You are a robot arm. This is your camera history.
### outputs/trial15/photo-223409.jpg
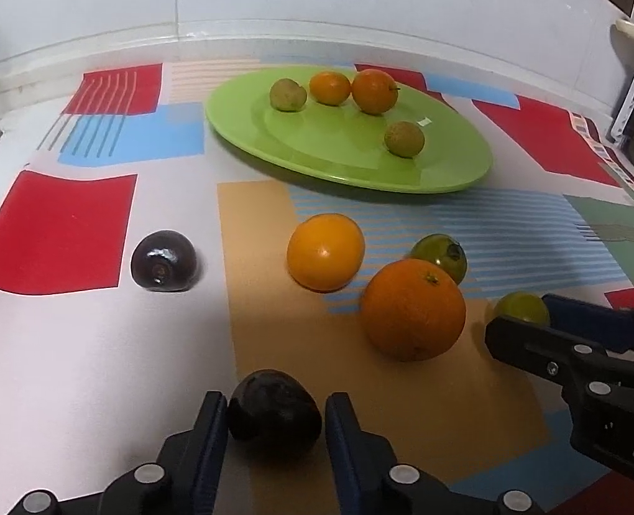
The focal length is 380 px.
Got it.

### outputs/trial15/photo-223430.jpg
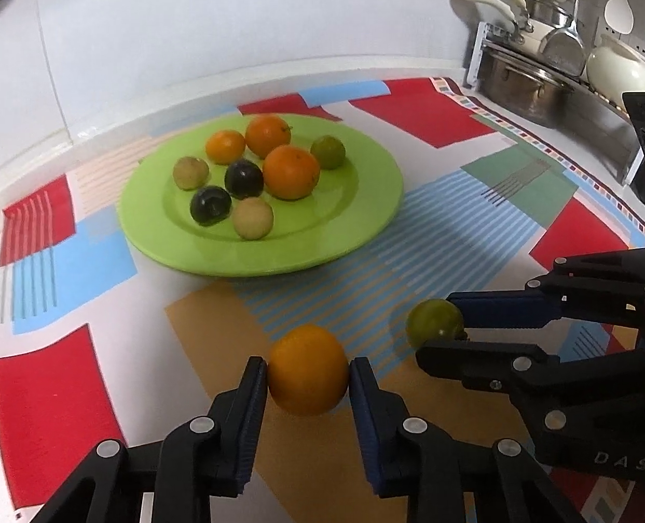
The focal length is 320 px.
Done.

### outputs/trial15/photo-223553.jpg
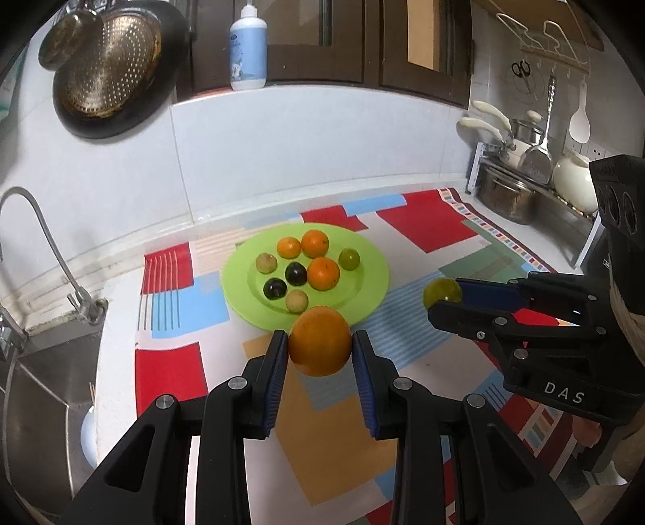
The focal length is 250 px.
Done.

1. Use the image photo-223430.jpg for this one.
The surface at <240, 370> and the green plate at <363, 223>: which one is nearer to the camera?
surface at <240, 370>
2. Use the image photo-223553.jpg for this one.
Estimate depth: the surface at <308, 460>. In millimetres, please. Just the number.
161
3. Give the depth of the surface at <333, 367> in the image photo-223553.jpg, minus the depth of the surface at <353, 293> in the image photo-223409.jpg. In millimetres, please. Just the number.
-57
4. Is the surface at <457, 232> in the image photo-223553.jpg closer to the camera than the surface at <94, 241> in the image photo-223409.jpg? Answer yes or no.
No.
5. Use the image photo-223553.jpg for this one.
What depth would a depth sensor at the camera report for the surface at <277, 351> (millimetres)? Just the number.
100
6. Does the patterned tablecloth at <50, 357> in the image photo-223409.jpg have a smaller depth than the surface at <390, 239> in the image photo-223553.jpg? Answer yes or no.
Yes.
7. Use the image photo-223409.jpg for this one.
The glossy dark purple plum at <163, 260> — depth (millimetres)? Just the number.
143
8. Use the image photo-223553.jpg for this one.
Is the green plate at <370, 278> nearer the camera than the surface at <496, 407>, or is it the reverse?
surface at <496, 407>
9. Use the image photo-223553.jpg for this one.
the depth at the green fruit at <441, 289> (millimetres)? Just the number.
140
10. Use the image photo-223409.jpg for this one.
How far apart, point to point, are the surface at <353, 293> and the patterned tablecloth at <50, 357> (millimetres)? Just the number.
133
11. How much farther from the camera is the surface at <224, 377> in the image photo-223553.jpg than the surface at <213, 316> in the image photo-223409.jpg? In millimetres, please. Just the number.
70
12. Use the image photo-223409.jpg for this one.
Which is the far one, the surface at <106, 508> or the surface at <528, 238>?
surface at <528, 238>
